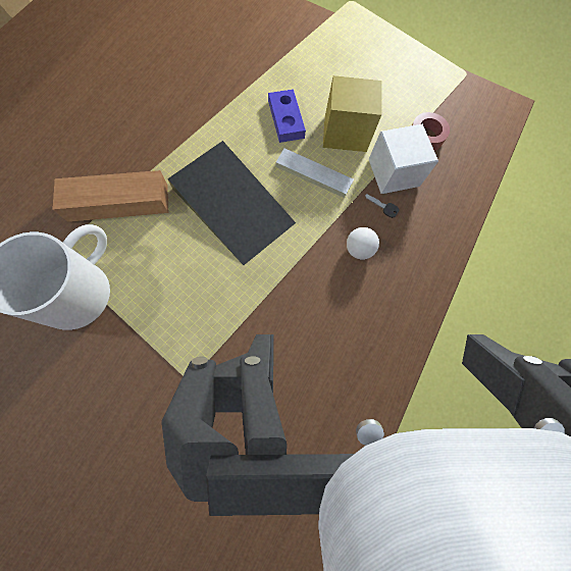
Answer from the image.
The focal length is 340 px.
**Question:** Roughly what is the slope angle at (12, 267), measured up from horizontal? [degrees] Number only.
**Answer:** 90

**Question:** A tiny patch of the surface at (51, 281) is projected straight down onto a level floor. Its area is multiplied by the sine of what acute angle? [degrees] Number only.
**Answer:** 89

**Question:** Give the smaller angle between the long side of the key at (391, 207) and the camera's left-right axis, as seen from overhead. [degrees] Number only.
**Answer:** 35

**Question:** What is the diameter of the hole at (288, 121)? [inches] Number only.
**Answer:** 0.7

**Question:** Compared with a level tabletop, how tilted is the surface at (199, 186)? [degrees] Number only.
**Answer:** 9

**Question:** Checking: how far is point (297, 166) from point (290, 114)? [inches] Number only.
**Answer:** 3.2

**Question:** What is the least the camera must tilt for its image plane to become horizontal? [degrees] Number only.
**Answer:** 17

